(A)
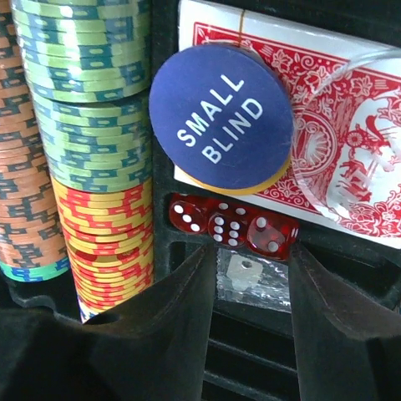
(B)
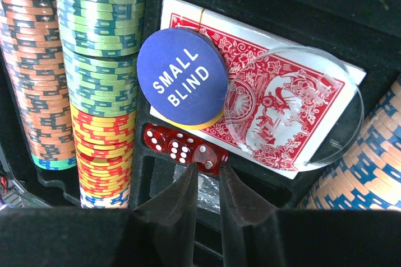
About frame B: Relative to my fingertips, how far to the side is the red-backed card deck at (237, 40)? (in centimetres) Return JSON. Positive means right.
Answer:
{"right_cm": 1.3}
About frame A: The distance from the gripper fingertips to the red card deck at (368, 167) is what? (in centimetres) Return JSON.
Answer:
{"result_cm": 6.1}
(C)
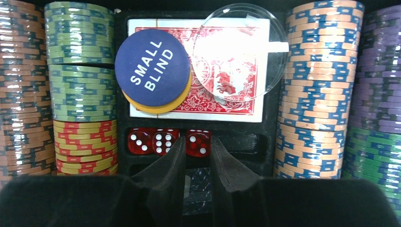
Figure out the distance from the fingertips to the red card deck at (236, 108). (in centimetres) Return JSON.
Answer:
{"result_cm": 3.8}
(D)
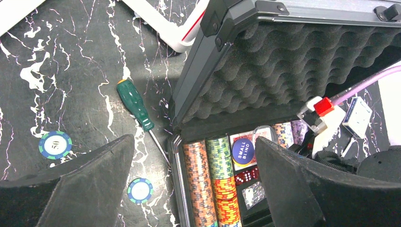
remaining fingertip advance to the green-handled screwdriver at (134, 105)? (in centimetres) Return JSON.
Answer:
{"result_cm": 13.1}
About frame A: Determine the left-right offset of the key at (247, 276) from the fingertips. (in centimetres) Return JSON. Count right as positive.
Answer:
{"right_cm": -0.2}
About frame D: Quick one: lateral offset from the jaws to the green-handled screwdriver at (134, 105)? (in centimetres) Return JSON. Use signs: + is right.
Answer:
{"right_cm": -9.3}
